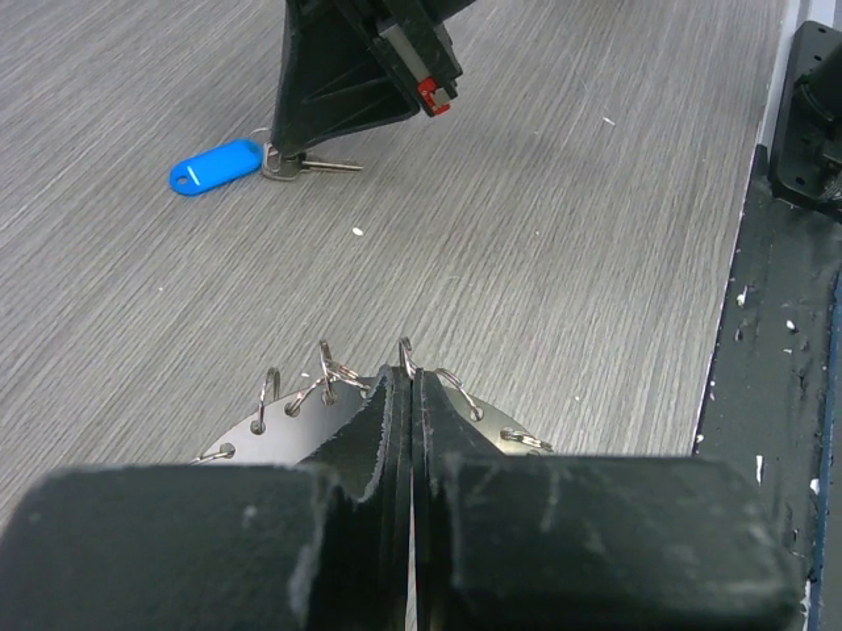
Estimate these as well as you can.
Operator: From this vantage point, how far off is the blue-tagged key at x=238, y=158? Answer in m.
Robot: Approximately 0.268 m
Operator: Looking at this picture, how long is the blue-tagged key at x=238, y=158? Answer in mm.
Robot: Approximately 49 mm
